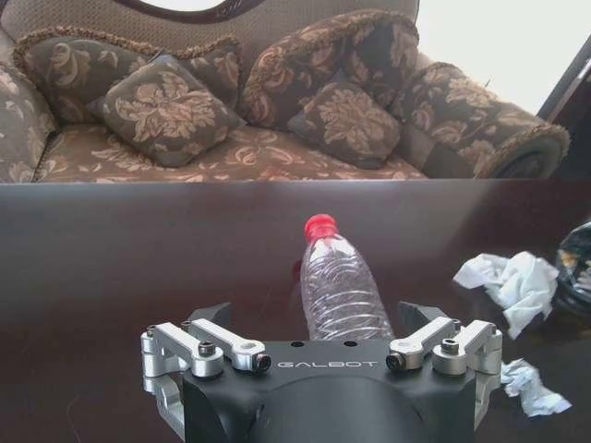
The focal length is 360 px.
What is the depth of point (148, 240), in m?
0.355
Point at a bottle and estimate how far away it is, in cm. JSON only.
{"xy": [343, 308], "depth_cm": 24.1}
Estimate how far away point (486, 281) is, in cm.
38.2
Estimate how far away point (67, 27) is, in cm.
109.5
